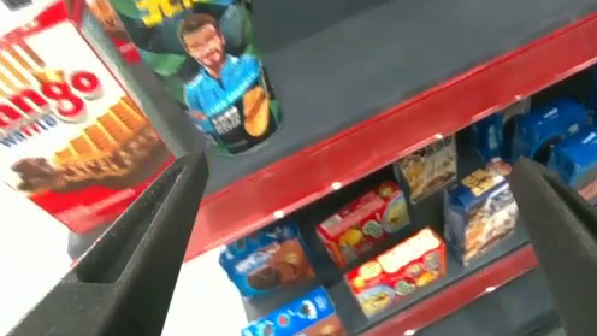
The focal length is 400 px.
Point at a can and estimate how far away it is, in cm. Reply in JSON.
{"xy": [178, 5], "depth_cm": 22.3}
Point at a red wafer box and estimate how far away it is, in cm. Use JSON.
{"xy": [45, 112], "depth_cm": 22.8}
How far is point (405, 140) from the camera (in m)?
0.318
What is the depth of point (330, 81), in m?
0.342
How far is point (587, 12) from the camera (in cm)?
32.3
